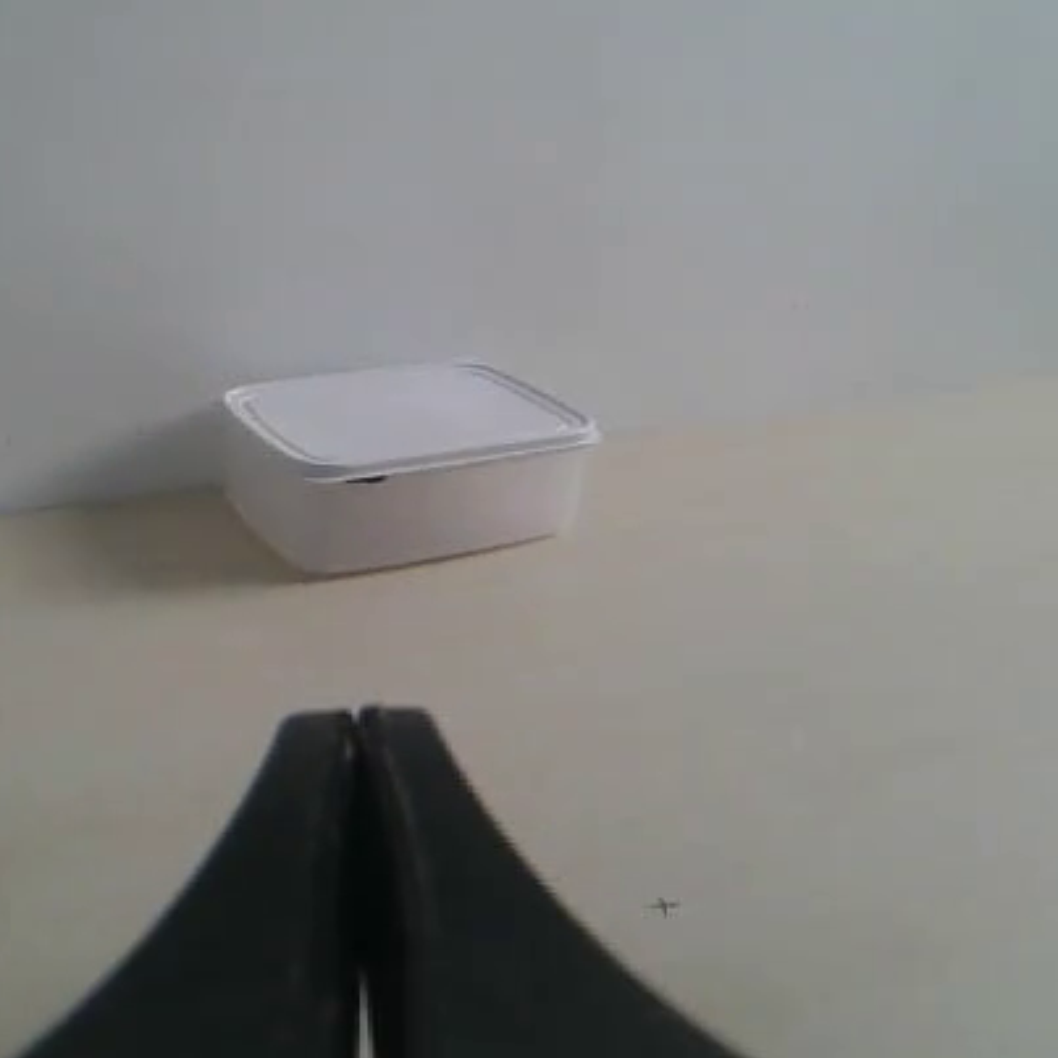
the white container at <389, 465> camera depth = 62.9 cm
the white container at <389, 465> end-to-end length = 20.0 cm
